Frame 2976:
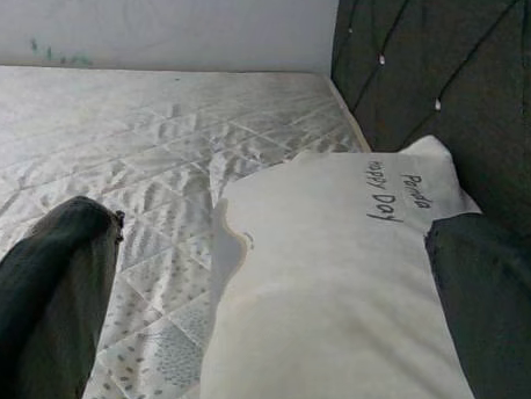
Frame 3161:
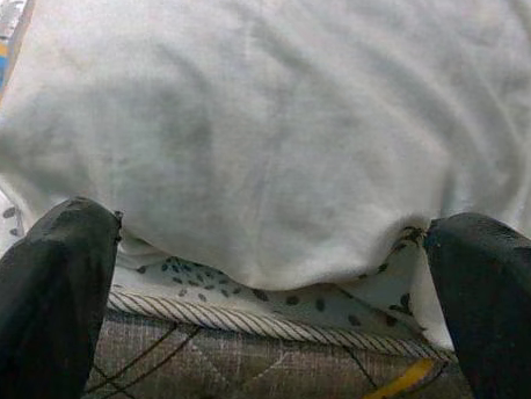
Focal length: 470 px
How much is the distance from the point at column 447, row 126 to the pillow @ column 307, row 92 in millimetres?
60 mm.
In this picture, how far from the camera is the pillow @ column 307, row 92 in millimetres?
187 mm.
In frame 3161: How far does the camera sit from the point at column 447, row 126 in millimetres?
198 mm.
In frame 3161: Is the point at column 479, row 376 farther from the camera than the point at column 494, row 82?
Nope.
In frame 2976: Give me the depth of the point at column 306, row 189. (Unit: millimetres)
532 mm.
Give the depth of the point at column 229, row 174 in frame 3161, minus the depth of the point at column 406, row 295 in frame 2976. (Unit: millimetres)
-176 mm.
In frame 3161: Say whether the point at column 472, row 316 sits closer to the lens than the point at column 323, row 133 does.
Yep.
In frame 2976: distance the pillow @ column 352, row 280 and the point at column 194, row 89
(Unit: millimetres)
920 mm.
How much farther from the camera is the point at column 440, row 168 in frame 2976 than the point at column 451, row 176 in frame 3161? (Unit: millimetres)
381 mm.
